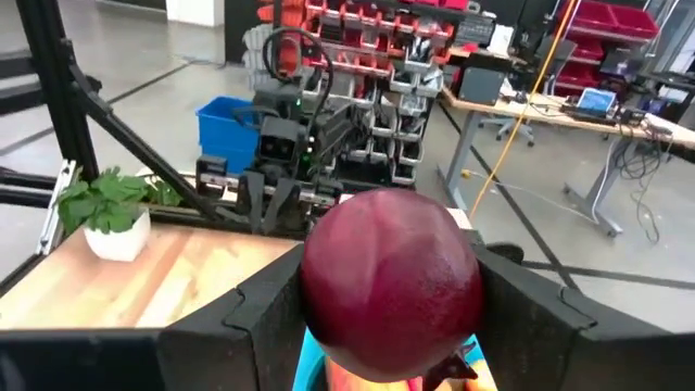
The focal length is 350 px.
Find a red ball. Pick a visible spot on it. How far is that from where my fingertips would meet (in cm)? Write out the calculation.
Where the fingertips would meet: at (383, 257), depth ≈ 10.9 cm
Red ball: at (389, 273), depth ≈ 7.8 cm
Forward = object depth − fingertip depth = 7.8 − 10.9 = -3.1 cm
Right of the fingertips ≈ -0.2 cm
Down from the fingertips ≈ -0.2 cm
Distance = √(forward² + right² + down²) = √((-3.1)² + (-0.2)² + (-0.2)²) = 3.1 cm
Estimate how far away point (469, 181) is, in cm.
304.4
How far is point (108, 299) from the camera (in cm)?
49.0
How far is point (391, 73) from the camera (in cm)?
211.9
